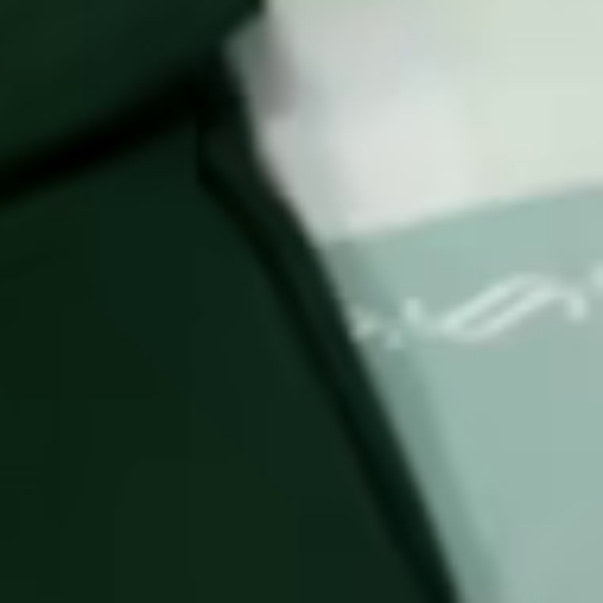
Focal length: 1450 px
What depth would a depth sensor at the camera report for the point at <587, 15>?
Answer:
Depth: 9.8 inches.
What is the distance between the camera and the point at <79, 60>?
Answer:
Close to 10.9 inches.
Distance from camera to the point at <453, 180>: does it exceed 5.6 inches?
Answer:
yes
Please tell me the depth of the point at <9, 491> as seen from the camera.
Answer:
Maybe 11.7 inches.
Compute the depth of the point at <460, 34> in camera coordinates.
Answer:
Close to 10.2 inches.
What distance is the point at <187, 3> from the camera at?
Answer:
Somewhere near 10.8 inches.
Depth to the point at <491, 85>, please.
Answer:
Somewhere near 10.2 inches.
